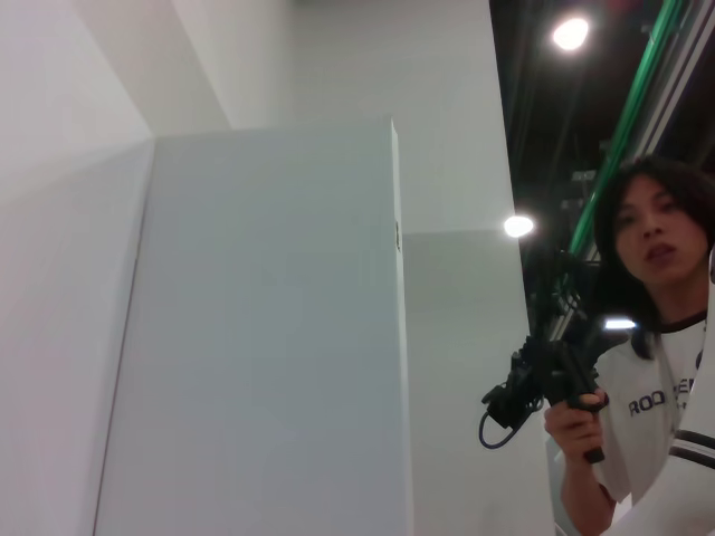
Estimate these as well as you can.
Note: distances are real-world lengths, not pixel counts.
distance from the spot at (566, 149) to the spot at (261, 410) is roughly 408.4 cm
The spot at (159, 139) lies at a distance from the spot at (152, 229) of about 16.5 cm.
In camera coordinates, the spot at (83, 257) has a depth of 81.8 cm.
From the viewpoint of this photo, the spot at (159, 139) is 105.6 cm away.
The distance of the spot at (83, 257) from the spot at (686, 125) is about 333.0 cm.
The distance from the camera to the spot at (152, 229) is 97.7 cm.
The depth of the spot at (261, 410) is 84.5 cm.
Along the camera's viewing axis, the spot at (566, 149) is 450.1 cm out.
